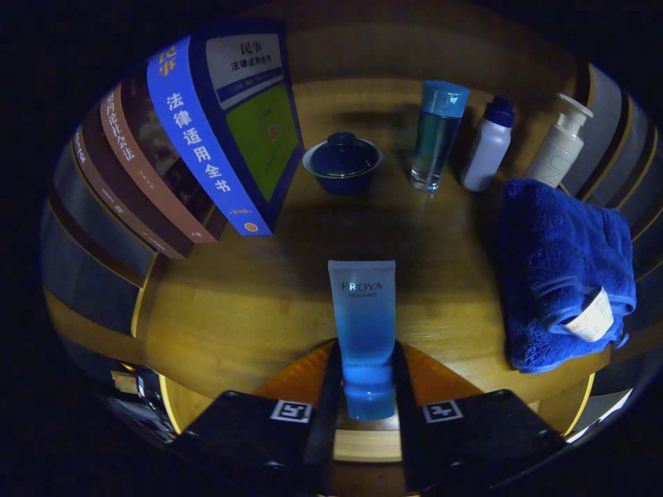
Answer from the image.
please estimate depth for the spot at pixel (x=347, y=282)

10.9 cm

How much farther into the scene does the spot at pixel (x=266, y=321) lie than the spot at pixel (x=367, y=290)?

6.1 cm

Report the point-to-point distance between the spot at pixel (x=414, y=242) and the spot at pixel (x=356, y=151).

10.9 cm

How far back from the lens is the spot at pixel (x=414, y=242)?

19.0 cm

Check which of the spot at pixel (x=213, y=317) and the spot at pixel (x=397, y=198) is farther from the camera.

the spot at pixel (x=397, y=198)

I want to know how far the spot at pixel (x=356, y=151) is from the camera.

18.8 cm

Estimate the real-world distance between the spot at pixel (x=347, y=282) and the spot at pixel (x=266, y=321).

9.8 cm

